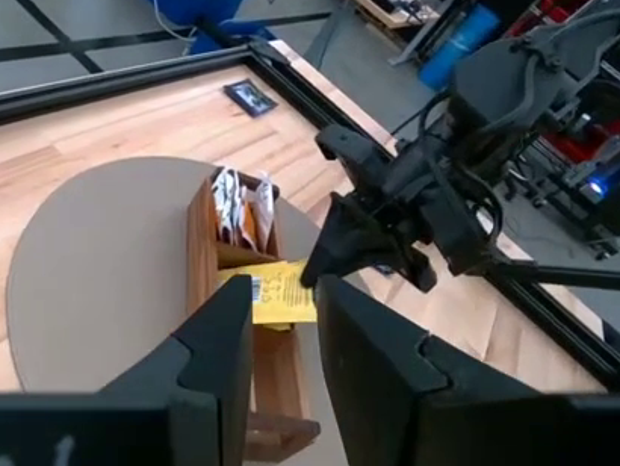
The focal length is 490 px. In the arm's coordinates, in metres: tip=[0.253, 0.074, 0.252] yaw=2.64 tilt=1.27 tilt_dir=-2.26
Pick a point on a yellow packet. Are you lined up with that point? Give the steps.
Yellow packet: pixel (285, 306)
Going straight down, the gripper lands: below the image
Error right in the image ≈ 0.131 m
Error up in the image ≈ 0.180 m
Image right, in the arm's axes = (cos(yaw), sin(yaw)) = (cos(2.64), sin(2.64)) = (-0.877, 0.481)
Image up, in the arm's axes = (-sin(yaw), cos(yaw)) = (-0.481, -0.877)
Move = error right * image right + error up * image up = 0.131 * (-0.877, 0.481) + 0.180 * (-0.481, -0.877) = (-0.201, -0.095) m
Target = tip + move = (0.253, 0.074) + (-0.201, -0.095) = (0.052, -0.021) m
Distance to move = sqrt((-0.201)^2 + (-0.095)^2) = 0.222 m
Lined up (within 0.02 m)? 0.222 >= 0.02, so no
